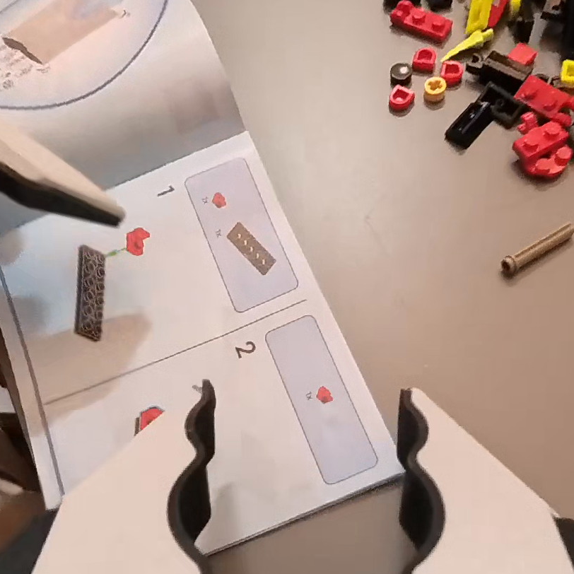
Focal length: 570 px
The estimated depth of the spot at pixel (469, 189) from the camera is 21 cm.
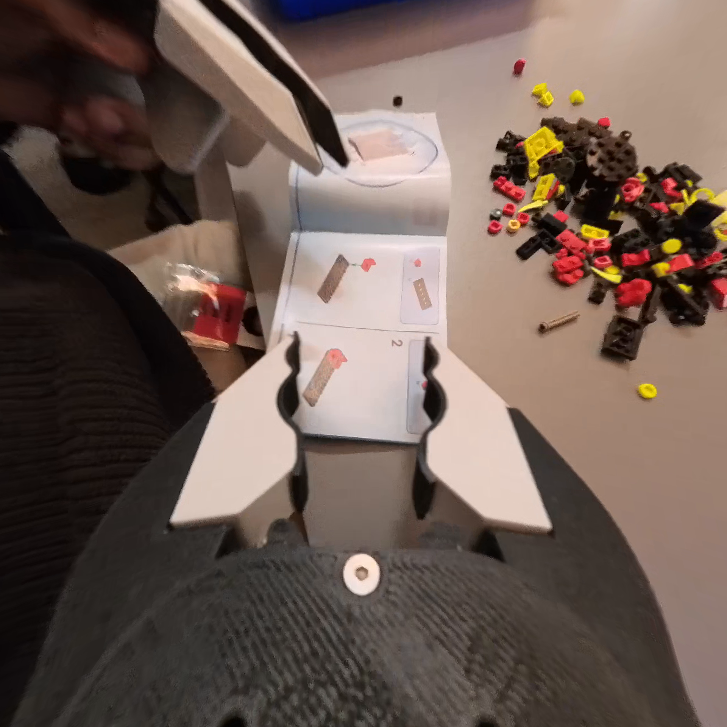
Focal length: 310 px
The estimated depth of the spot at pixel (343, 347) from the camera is 18 cm.
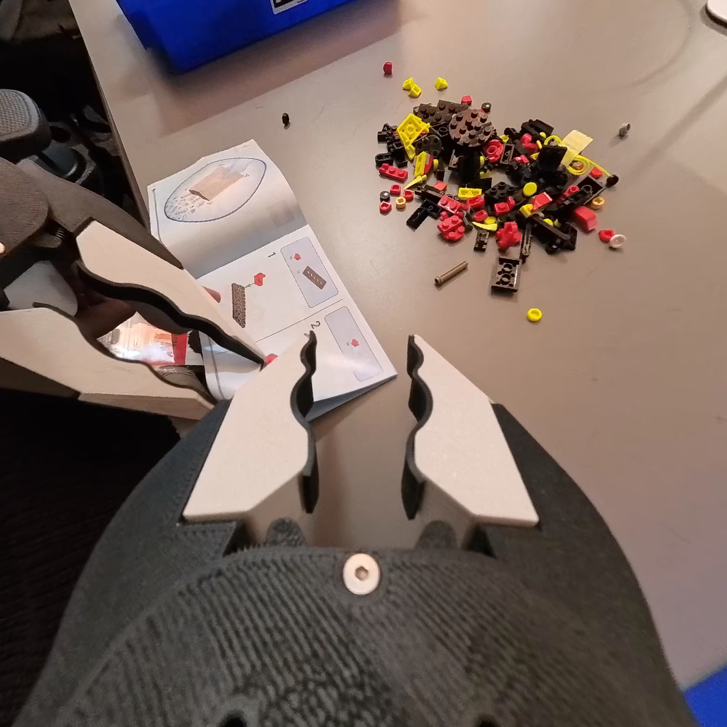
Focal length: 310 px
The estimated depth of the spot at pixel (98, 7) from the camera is 39 cm.
